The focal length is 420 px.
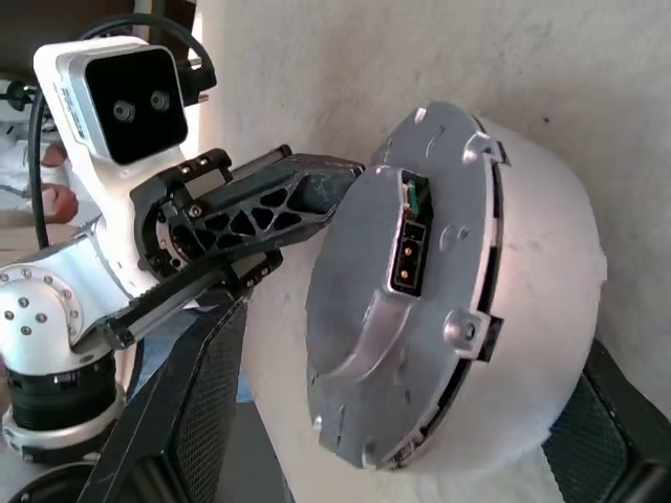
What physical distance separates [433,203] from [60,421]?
0.24m

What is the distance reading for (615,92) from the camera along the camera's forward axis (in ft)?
0.31

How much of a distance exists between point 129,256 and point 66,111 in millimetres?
63

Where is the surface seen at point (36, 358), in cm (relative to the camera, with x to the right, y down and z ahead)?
(-14.9, 5.5, 20.8)

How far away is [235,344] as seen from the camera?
0.298 ft

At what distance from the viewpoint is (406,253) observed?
81 mm

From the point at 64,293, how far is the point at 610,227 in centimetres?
22.7

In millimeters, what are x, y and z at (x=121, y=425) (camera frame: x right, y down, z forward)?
(-33, 28, 65)

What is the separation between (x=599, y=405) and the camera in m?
0.07

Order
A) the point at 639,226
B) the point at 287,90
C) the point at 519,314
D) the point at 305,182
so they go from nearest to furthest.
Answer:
the point at 519,314
the point at 639,226
the point at 305,182
the point at 287,90

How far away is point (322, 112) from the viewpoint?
227 mm

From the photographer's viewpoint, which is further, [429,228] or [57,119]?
[57,119]

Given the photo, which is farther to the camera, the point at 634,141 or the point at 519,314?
the point at 634,141

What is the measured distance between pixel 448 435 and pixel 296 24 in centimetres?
26.0

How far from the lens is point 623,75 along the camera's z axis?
9.4 cm

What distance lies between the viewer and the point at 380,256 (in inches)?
3.36

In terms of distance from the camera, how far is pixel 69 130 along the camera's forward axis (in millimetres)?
155

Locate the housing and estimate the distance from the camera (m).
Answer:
(419, 315), 0.076 m
